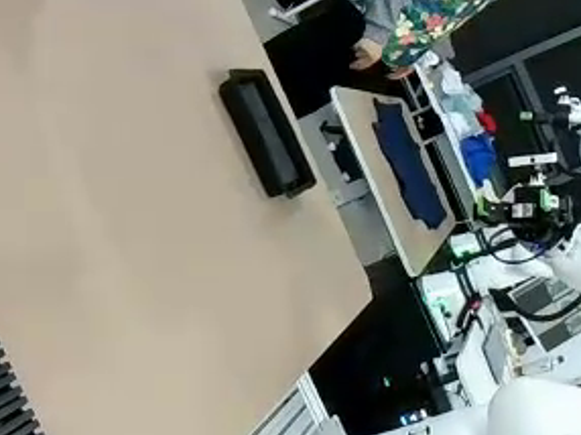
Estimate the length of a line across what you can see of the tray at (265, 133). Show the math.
Actual span ≈ 19.1 cm
Edges: (235, 69), (295, 196)
Span in the image = sqrt((295 - 235)^2 + (196 - 69)^2) = 140 px
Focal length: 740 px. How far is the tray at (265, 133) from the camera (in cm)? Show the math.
Distance from the camera = focal length * actual span / span in the image = 740 * 19.1 / 140 = 101.0 cm
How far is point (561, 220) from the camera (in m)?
1.111
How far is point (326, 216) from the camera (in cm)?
113.7
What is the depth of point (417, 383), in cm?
229.9
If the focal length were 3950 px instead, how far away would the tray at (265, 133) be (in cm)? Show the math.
Distance from the camera = focal length * actual span / span in the image = 3950 * 19.1 / 140 = 538.9 cm
